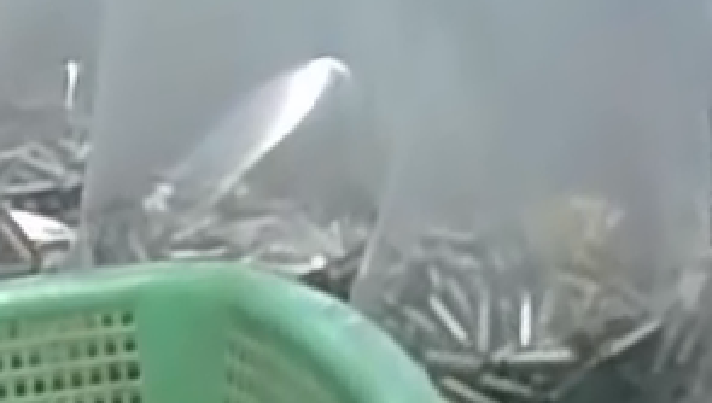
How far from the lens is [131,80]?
727mm

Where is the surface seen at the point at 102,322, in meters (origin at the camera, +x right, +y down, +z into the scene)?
(-0.083, 0.040, 0.560)

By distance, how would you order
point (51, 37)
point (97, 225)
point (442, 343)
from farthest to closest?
point (51, 37), point (97, 225), point (442, 343)

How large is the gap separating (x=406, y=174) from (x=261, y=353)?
4.41 inches

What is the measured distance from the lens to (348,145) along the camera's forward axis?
0.645m

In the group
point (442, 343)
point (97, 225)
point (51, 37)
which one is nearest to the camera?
point (442, 343)

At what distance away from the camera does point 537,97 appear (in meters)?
0.600

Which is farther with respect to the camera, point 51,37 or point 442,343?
point 51,37

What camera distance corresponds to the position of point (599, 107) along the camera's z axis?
1.987 feet

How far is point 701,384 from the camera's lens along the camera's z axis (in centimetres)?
54.3

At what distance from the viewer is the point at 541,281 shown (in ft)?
1.755

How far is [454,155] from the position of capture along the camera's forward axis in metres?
0.615

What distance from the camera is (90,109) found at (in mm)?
743

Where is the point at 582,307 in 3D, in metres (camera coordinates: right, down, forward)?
(0.070, 0.033, 0.525)

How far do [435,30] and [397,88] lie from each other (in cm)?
2.8

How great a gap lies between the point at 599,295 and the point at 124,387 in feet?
0.531

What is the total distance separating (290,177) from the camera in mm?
643

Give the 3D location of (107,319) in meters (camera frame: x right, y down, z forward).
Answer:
(-0.082, 0.039, 0.560)

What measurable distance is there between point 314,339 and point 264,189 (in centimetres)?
14.9

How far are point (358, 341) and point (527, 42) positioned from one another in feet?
0.483

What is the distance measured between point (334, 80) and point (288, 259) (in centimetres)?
6.8
